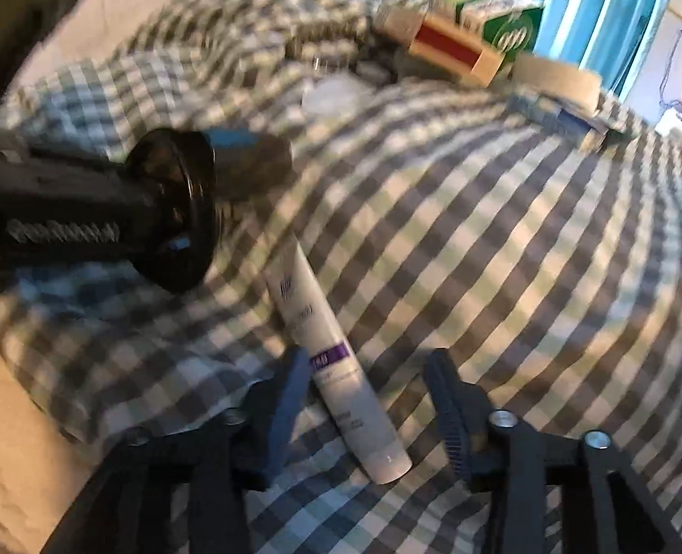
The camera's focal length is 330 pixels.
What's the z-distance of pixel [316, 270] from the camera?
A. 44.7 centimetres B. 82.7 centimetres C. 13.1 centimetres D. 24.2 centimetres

C. 13.1 centimetres

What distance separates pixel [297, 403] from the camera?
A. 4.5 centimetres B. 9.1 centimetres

B. 9.1 centimetres

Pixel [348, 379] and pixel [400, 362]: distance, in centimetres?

2.0 centimetres

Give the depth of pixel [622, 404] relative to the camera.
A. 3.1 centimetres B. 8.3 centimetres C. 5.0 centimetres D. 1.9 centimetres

B. 8.3 centimetres

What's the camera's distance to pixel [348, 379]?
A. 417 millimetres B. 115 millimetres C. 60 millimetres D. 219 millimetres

B. 115 millimetres

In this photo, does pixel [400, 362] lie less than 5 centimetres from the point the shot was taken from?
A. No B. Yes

A. No

